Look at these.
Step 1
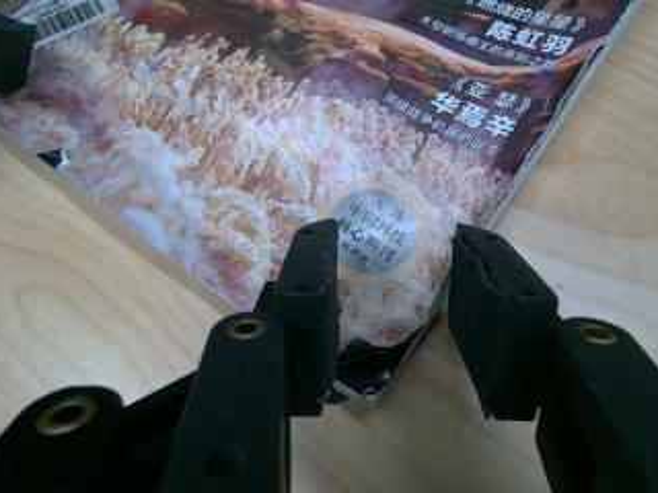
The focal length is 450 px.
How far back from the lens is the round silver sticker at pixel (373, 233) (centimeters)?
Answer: approx. 10.2 cm
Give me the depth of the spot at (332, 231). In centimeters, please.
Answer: approx. 9.2 cm
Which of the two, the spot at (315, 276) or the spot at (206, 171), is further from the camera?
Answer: the spot at (206, 171)
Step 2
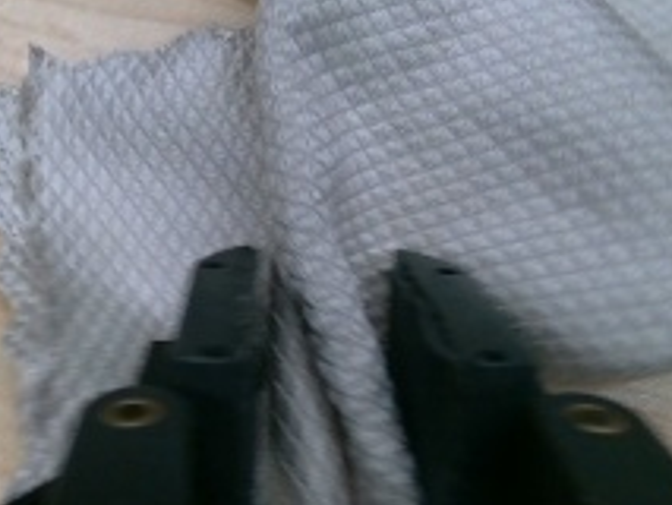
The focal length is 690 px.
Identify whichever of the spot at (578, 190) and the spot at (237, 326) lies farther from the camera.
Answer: the spot at (578, 190)
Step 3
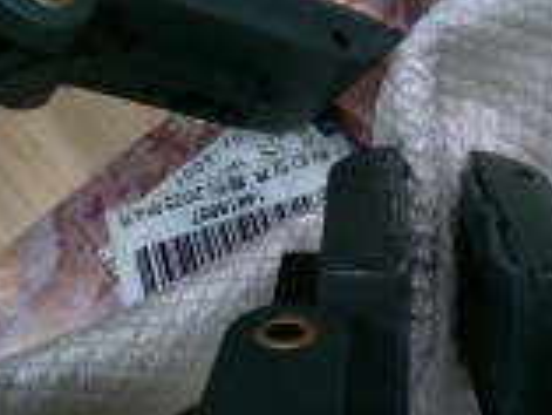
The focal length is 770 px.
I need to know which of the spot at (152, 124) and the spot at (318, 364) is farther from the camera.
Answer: the spot at (152, 124)
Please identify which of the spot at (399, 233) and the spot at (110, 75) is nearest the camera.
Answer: the spot at (399, 233)
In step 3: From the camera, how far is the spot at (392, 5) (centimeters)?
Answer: approx. 12.7 cm
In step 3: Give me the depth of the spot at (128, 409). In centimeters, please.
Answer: approx. 9.2 cm
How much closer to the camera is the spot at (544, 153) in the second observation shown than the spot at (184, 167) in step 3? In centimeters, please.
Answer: 2.6 cm
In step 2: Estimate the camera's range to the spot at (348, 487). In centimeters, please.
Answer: approx. 8.7 cm
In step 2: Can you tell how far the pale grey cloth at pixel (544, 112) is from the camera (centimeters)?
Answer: approx. 10.1 cm
